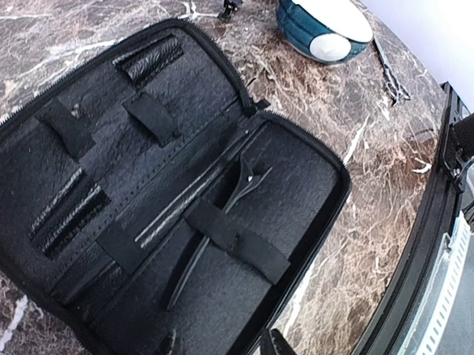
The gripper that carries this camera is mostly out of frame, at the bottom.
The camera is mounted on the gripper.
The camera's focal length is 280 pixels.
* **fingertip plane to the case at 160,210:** 9.3 centimeters
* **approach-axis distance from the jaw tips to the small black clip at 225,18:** 25.6 centimeters
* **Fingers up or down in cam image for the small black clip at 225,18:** up
